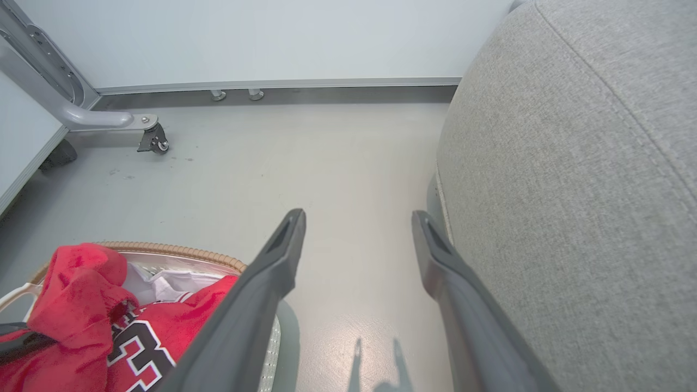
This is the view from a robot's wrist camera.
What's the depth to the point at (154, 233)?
I'd say 49.2 centimetres.
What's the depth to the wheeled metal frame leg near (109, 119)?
I'd say 55.0 centimetres.
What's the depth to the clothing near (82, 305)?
I'd say 20.6 centimetres.
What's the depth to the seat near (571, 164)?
I'd say 15.7 centimetres.
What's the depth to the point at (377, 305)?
I'd say 40.1 centimetres.
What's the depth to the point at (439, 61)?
I'd say 55.1 centimetres.
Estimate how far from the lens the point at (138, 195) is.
54.7 centimetres or so.
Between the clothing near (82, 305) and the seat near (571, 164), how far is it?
Roughly 36.8 centimetres in a straight line.
